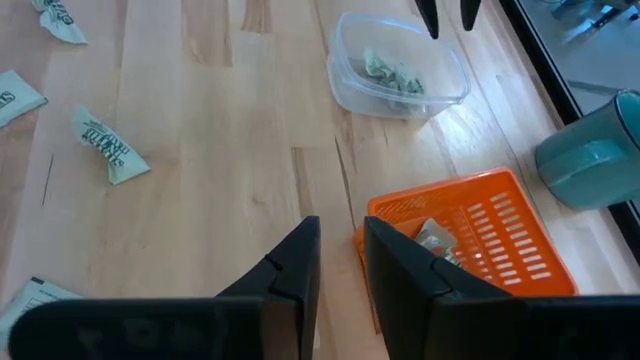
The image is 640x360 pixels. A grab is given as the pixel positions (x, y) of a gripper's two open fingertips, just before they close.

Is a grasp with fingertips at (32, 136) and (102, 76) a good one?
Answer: No

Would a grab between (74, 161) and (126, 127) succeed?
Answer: Yes

